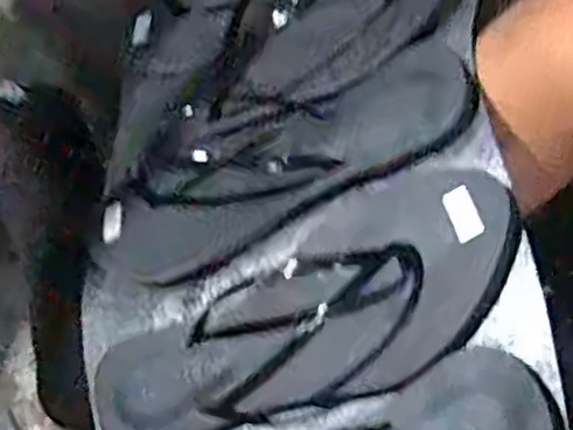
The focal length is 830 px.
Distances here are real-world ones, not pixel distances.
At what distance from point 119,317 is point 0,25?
1.022ft

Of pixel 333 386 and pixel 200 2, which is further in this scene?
pixel 200 2

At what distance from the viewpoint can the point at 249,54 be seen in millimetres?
521

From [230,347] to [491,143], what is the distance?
6.74 inches

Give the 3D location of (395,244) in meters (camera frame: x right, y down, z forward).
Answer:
(0.052, 0.014, 0.395)

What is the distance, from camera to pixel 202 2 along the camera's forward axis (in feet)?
1.896

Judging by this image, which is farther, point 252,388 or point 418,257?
point 252,388

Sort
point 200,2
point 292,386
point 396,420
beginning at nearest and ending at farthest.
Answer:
point 396,420 → point 292,386 → point 200,2

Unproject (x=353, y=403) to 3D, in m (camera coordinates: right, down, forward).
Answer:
(0.031, 0.089, 0.386)

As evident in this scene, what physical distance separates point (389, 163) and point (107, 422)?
21.6 cm

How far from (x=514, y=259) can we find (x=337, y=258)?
3.56 inches

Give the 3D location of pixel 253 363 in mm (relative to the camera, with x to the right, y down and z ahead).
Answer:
(-17, 77, 428)

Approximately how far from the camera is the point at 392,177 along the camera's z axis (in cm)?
41.1

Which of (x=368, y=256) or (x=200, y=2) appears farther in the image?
(x=200, y=2)

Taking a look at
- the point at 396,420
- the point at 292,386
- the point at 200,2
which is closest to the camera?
the point at 396,420

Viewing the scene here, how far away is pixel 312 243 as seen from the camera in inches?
16.68

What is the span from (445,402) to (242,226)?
156mm

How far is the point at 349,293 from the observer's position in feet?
1.328

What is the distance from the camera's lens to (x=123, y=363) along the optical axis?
1.569 ft

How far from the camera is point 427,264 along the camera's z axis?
1.263ft

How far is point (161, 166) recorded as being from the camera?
516mm

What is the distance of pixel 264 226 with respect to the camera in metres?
0.450

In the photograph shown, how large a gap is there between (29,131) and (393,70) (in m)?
0.252
